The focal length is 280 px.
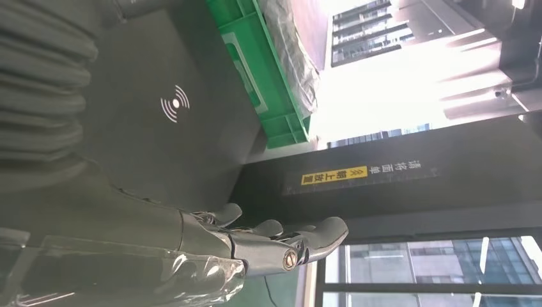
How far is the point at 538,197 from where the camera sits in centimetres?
24.9

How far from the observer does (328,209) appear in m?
0.331

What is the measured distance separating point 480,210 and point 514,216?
0.098ft

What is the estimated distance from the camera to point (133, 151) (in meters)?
0.280

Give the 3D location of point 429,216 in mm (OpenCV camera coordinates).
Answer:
(164, 61, 281)

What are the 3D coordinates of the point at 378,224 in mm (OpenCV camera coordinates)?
(120, 74, 302)

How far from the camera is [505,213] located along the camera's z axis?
0.260m

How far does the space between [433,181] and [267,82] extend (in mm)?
348

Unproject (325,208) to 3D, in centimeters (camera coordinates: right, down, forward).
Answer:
(6.8, 6.2, 33.5)

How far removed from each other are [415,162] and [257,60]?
329mm

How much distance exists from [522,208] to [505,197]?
1.4 cm

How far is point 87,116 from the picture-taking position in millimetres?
242

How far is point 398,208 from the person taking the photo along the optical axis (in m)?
0.294

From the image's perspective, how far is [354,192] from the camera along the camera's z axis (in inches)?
13.25

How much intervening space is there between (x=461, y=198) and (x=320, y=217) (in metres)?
0.146

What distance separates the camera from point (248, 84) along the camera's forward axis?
547 millimetres

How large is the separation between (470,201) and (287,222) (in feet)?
0.636

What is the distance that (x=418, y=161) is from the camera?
0.333 meters
